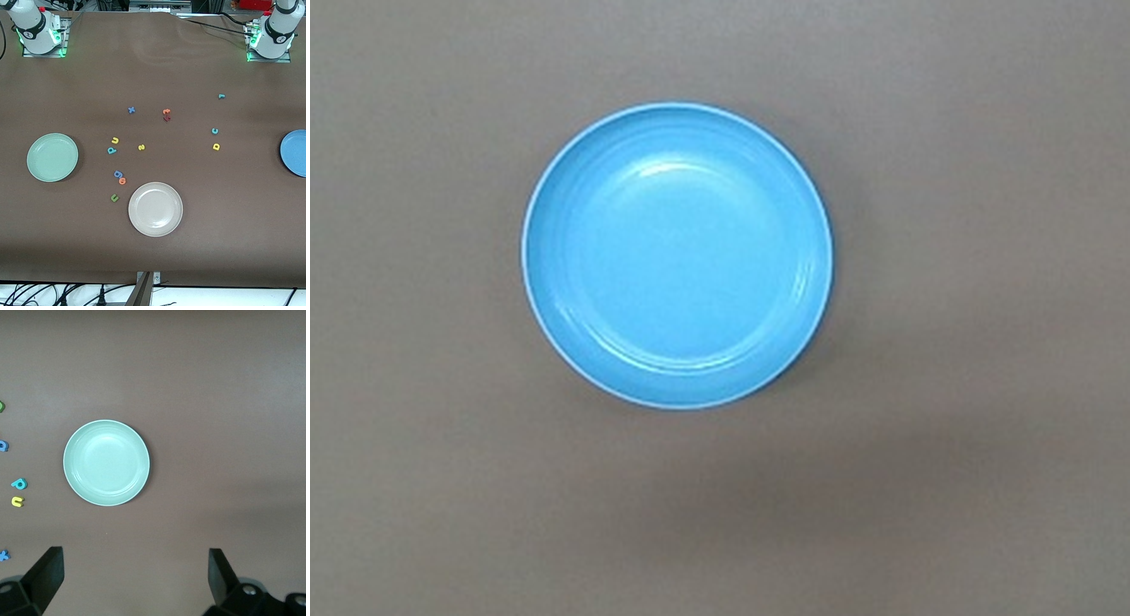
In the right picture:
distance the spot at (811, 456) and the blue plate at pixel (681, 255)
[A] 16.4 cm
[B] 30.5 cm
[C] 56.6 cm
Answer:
[A] 16.4 cm
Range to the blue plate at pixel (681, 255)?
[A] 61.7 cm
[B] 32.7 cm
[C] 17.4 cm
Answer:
[A] 61.7 cm
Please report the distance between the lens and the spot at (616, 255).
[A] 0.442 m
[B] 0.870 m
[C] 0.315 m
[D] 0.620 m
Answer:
[D] 0.620 m
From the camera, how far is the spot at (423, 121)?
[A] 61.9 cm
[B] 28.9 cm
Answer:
[A] 61.9 cm
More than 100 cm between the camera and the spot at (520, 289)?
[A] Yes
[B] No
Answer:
[B] No
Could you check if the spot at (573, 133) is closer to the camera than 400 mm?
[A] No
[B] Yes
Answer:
[A] No
